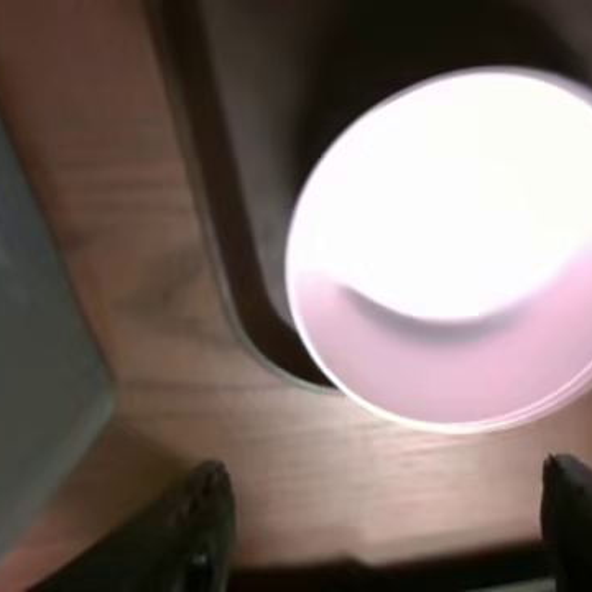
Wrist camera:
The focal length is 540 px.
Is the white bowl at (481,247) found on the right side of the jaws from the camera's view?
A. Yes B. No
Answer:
A. Yes
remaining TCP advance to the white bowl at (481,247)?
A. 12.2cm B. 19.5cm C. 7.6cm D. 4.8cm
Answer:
A. 12.2cm
